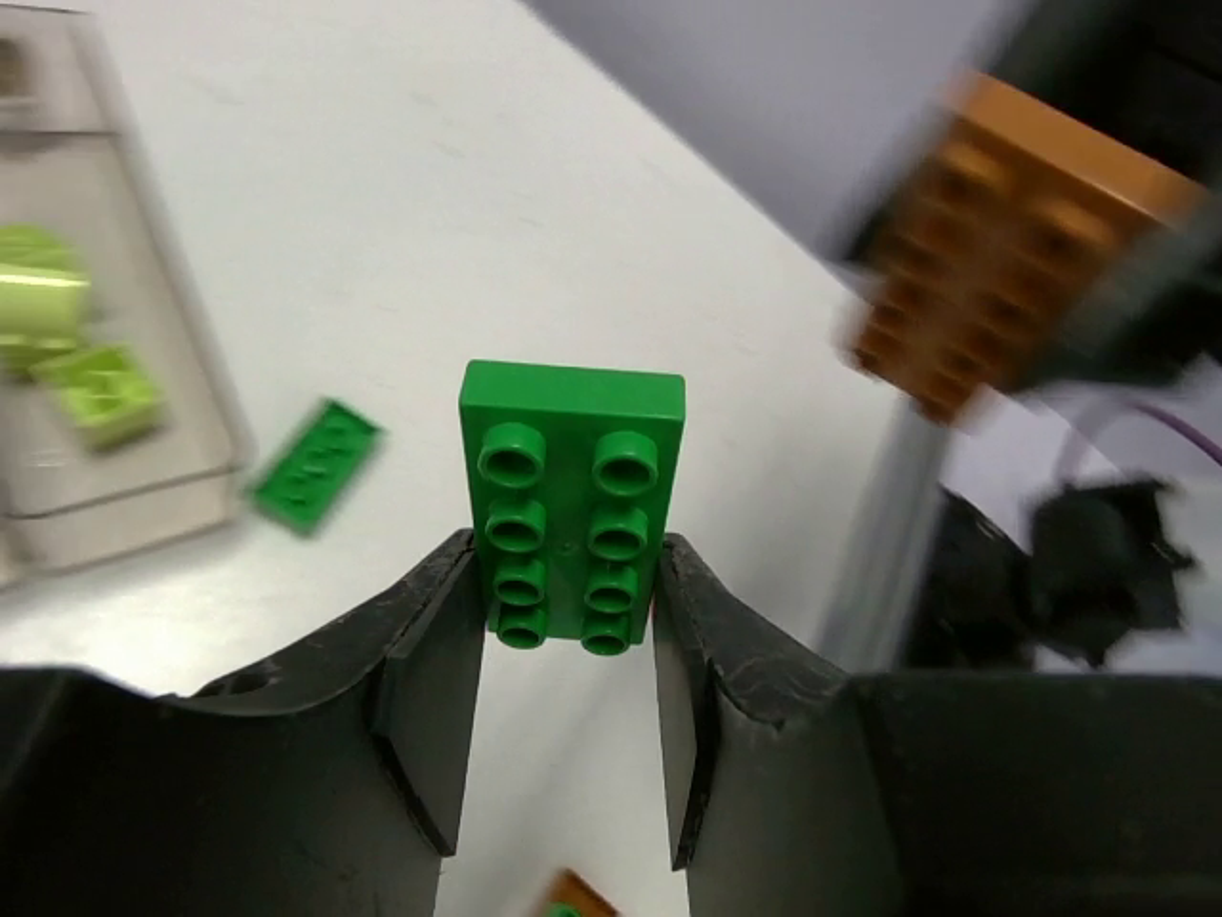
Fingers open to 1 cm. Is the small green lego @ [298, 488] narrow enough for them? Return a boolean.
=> False
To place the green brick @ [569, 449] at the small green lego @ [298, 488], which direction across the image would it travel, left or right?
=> Left.
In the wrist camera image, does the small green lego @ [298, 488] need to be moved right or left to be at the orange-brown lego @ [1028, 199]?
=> Right.
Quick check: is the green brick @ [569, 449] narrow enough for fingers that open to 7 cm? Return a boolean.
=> True
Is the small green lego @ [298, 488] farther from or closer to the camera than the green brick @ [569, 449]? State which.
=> Farther.
